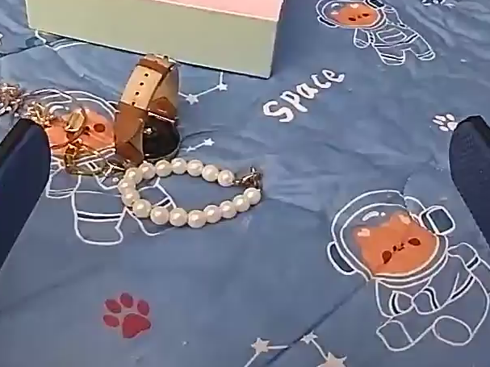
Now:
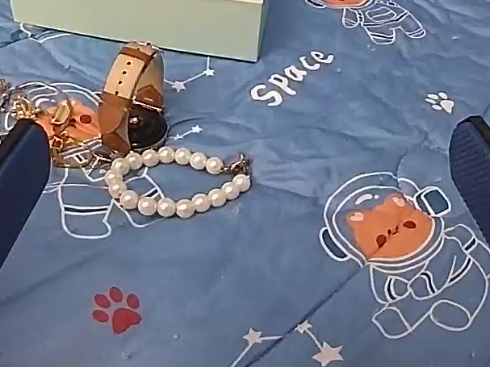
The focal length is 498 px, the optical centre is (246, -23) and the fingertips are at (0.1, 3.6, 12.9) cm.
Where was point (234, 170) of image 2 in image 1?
[245, 183]
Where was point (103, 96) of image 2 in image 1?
[119, 106]
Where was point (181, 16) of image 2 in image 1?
[195, 30]
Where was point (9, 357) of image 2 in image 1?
[18, 359]
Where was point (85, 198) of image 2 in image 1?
[98, 205]
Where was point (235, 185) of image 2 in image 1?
[245, 198]
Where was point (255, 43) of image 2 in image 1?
[268, 60]
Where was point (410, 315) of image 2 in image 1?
[413, 329]
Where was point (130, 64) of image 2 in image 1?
[147, 76]
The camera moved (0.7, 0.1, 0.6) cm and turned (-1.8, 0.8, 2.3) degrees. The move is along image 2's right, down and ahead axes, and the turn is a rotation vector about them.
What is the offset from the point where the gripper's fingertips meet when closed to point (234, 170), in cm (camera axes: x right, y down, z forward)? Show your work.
In image 1: (245, 183)
Lens distortion: too large to triangulate
Depth by eye ≈ 26.1 cm
Right of the camera ≈ -0.6 cm
Down from the camera ≈ 10.7 cm
From the fingertips = (right, down, depth) − fingertips = (-0.6, 10.7, 26.1) − (0.1, 3.6, 12.9) = (-0.7, 7.1, 13.2) cm
If I closed now, would that point be between the fingertips? no
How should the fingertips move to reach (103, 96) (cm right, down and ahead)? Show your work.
In image 1: (119, 106)
Lens distortion: too large to triangulate
Depth by eye ≈ 25.3 cm
Right of the camera ≈ -7.6 cm
Down from the camera ≈ 6.3 cm
From the fingertips = (right, down, depth) − fingertips = (-7.6, 6.3, 25.3) − (0.1, 3.6, 12.9) = (-7.7, 2.7, 12.4) cm
If I closed now, would that point be between the fingertips? no
